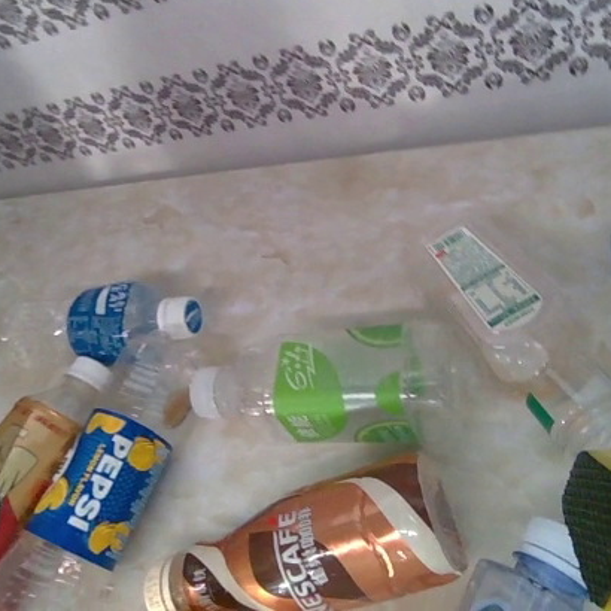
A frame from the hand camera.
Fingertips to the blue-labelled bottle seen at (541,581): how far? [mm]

~204 millimetres

